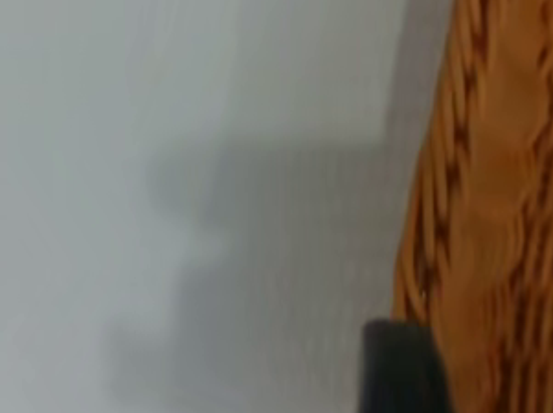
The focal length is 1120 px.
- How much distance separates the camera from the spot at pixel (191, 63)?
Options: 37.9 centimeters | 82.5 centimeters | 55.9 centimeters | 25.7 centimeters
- 37.9 centimeters
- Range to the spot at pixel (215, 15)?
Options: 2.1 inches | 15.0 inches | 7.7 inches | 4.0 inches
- 15.0 inches
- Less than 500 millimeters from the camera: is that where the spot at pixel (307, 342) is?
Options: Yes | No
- Yes
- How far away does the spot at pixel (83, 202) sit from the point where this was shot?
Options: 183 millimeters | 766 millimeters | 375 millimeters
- 375 millimeters
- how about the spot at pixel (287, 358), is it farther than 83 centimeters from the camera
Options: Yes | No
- No
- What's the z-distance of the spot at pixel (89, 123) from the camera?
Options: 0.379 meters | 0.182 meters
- 0.379 meters
